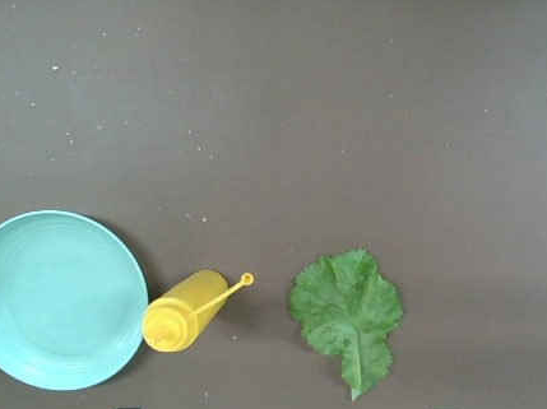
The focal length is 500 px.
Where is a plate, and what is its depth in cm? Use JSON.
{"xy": [56, 293], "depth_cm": 54.6}
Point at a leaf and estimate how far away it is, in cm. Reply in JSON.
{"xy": [344, 306], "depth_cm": 54.6}
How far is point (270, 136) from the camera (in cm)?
53.1
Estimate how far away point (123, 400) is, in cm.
56.7
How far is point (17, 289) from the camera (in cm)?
54.3
